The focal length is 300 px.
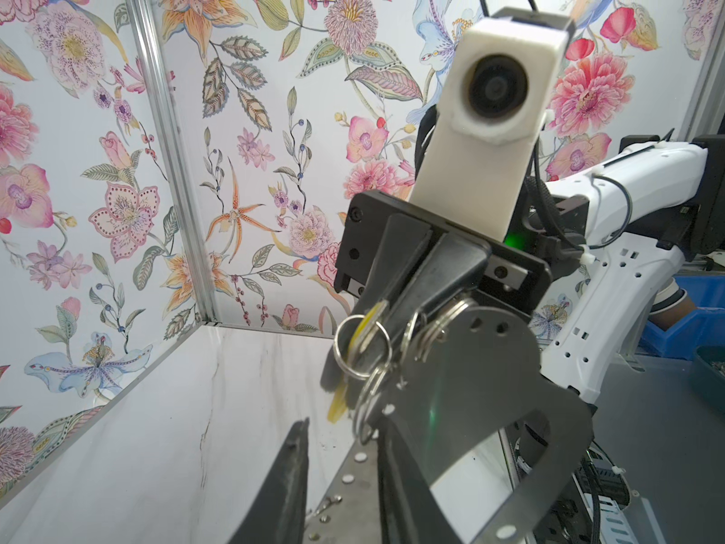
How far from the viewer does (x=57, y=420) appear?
52.3 centimetres

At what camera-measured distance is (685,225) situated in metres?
0.346

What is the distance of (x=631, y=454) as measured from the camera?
0.493m

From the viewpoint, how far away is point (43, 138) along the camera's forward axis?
472 millimetres

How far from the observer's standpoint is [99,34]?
541mm

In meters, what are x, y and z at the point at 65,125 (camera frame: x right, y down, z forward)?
(-0.529, -0.243, 0.501)

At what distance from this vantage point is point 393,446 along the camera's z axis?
0.082m

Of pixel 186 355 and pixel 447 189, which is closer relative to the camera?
pixel 447 189

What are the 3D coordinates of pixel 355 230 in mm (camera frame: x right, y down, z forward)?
(-4, -21, 163)

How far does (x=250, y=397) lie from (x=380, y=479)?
581mm

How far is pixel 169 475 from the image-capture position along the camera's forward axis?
456 millimetres

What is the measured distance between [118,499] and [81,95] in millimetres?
641

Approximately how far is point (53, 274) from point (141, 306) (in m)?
0.193

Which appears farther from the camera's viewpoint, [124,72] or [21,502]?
[124,72]

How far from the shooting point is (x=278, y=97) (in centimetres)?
64.0

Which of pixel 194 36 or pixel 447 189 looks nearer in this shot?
pixel 447 189

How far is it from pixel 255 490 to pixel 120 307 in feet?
1.555
